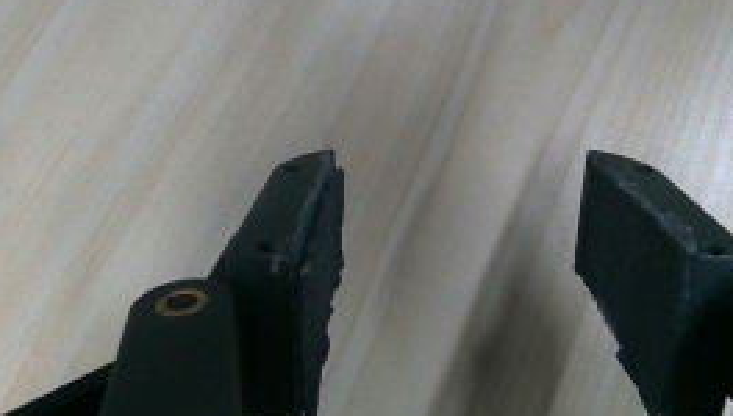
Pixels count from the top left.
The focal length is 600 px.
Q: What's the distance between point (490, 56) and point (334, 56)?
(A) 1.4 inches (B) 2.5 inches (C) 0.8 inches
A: A
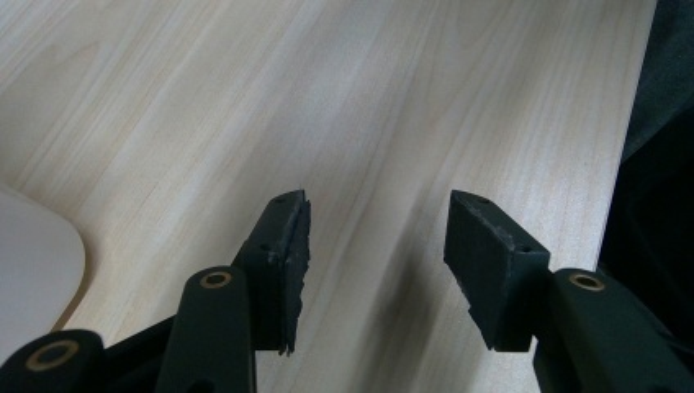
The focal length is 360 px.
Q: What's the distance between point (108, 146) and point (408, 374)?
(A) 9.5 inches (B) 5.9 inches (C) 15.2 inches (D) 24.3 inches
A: B
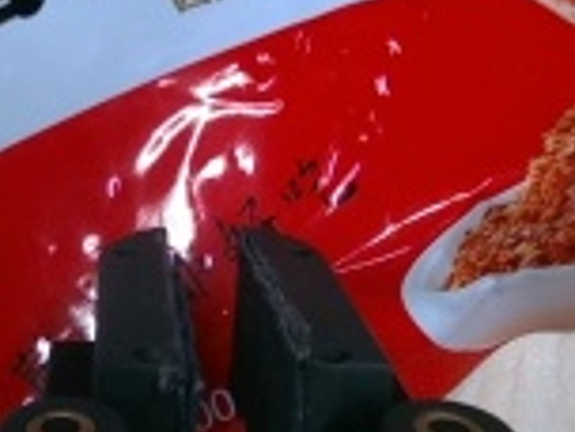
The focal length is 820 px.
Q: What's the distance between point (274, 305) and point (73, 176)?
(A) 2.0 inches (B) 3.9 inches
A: A
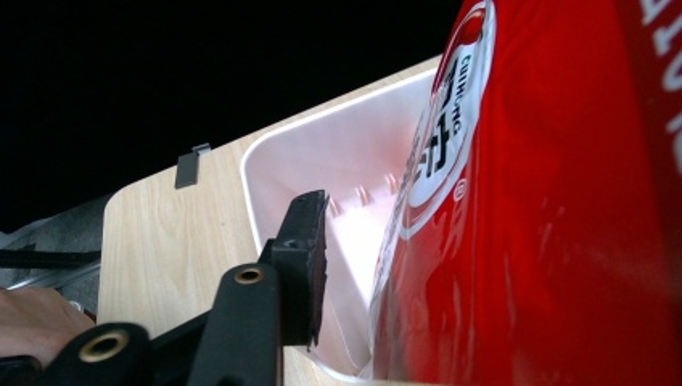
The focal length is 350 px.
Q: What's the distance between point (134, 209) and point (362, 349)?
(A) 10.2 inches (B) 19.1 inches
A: A
